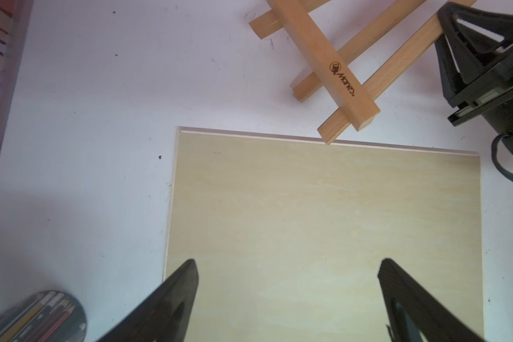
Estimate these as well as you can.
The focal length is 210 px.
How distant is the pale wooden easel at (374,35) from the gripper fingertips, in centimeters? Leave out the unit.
25.2
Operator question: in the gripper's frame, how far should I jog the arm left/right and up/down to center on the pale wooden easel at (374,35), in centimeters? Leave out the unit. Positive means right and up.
[10.1, 9.7]
